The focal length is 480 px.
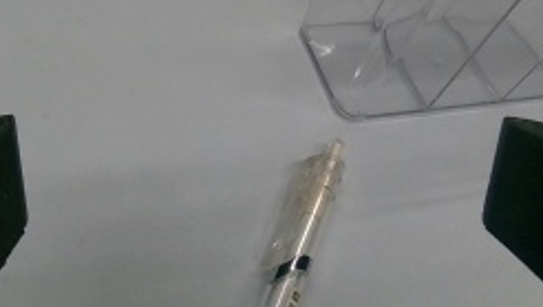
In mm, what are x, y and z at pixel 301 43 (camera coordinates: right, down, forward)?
(14, -53, 230)

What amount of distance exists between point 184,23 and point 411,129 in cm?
11.3

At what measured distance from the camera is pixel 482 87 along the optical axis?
8.99 inches

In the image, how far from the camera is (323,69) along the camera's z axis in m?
0.22

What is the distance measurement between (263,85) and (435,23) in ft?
0.24

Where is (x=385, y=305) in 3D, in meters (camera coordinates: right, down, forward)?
(0.038, 0.051, 0.168)

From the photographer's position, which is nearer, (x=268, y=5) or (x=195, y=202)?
(x=195, y=202)

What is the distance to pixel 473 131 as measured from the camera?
0.23 meters

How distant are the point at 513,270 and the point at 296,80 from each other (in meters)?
0.11

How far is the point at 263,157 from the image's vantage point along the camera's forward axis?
188 millimetres

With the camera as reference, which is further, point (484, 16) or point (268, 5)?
point (268, 5)

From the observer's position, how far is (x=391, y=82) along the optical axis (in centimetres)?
22.4

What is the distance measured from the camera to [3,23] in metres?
0.19

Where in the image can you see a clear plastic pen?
(292, 279)

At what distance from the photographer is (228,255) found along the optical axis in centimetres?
16.3

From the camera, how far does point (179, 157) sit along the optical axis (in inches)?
7.01

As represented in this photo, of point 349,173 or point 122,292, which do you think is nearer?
point 122,292

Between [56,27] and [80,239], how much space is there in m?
0.10
